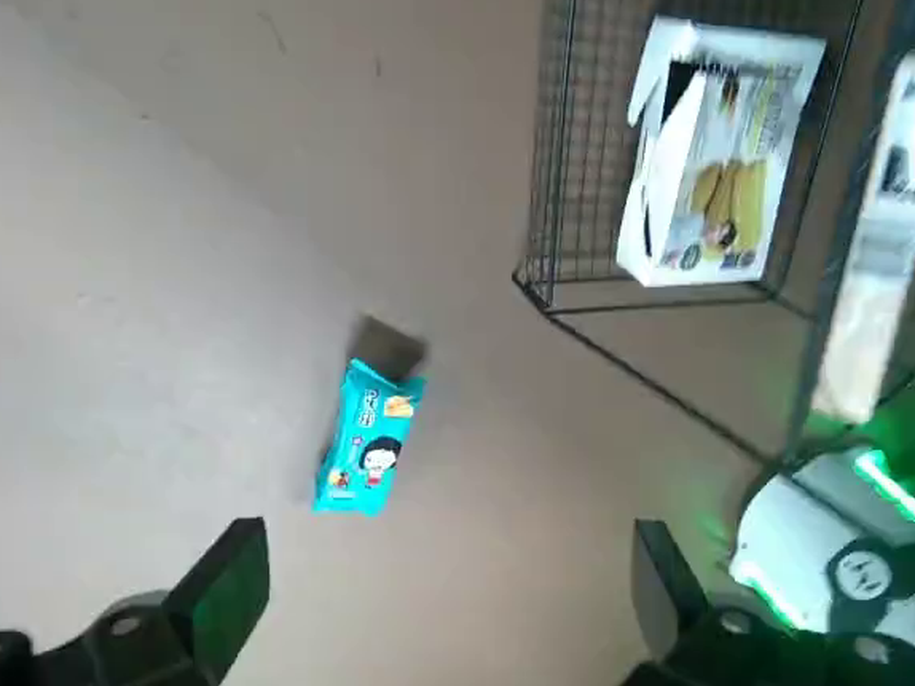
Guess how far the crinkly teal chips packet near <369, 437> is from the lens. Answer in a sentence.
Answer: The crinkly teal chips packet near <369, 437> sits about 41.7 cm away.
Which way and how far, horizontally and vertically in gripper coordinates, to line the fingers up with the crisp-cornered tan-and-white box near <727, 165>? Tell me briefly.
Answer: Move the gripper 15.3 cm right and 11.6 cm up.
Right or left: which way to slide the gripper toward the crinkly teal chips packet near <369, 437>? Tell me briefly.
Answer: For the crinkly teal chips packet near <369, 437>, it's left.
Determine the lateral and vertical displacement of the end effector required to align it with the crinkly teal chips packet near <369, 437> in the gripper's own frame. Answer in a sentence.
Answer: It's 7.3 cm left and 6.2 cm down in the gripper's frame.
